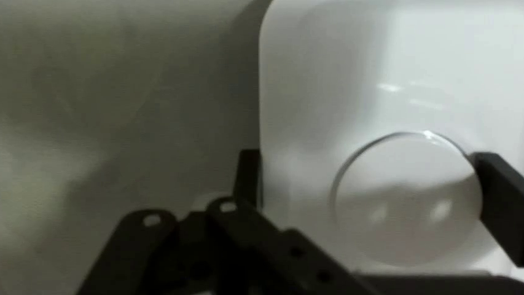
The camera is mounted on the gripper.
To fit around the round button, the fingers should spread 5.3cm.
